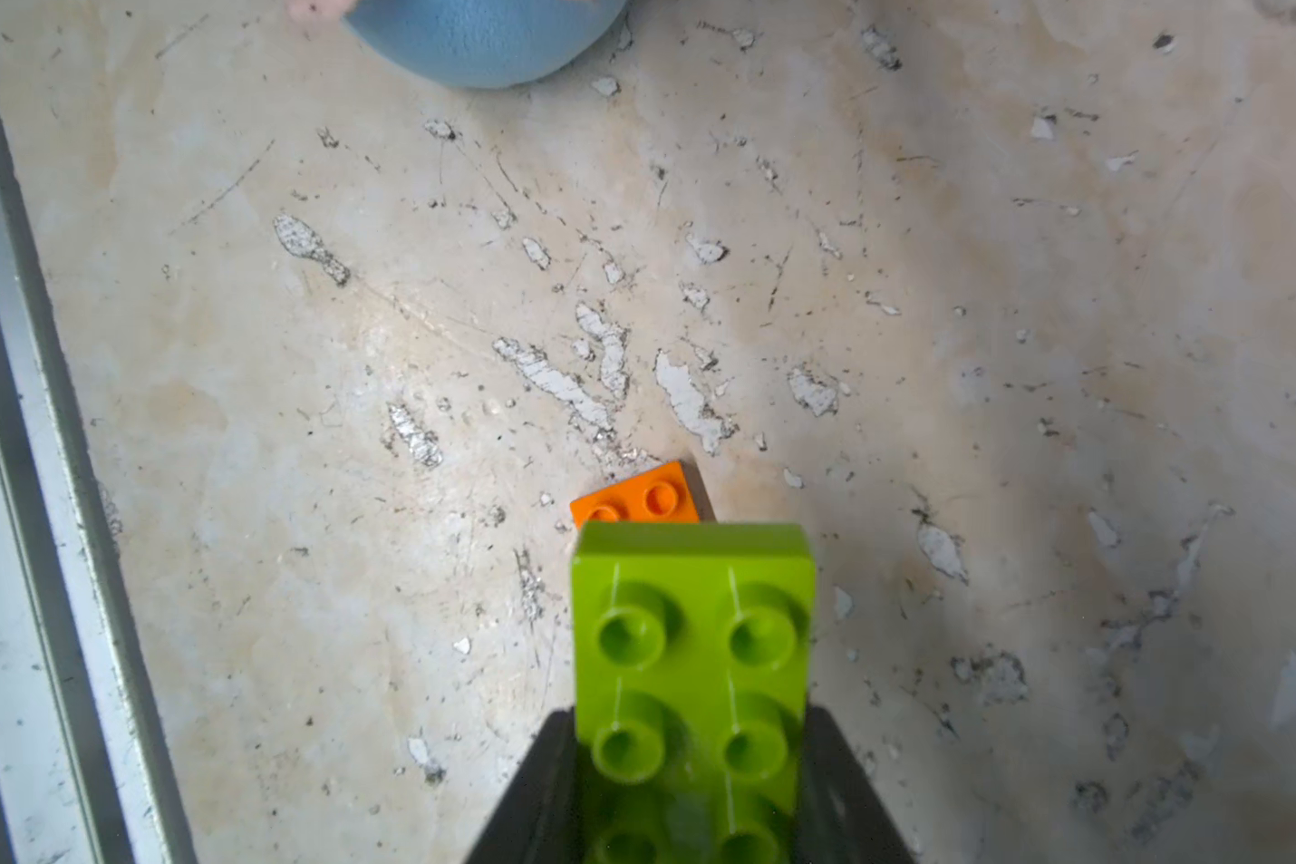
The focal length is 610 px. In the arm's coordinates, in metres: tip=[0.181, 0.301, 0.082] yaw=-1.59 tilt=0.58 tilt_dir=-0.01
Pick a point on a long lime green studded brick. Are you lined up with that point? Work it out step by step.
Long lime green studded brick: pixel (687, 599)
Going straight down, the gripper lands at: (670, 743)
Error right in the picture ≈ 0.003 m
Error up in the picture ≈ 0.024 m
Picture right, in the arm's axes = (cos(yaw), sin(yaw)) = (cos(-1.59), sin(-1.59)) = (-0.019, -1.000)
Picture up, in the arm's axes = (-sin(yaw), cos(yaw)) = (1.000, -0.019)
Move = error right × picture right + error up × picture up = 0.003 × (-0.019, -1.000) + 0.024 × (1.000, -0.019) = (0.024, -0.003) m
New position = tip + move = (0.181, 0.301) + (0.024, -0.003) = (0.205, 0.298) m
Distance to move = √(0.024² + (-0.003)²) = 0.024 m
Lined up (within 0.02 m)? 0.024 ≥ 0.02, so no
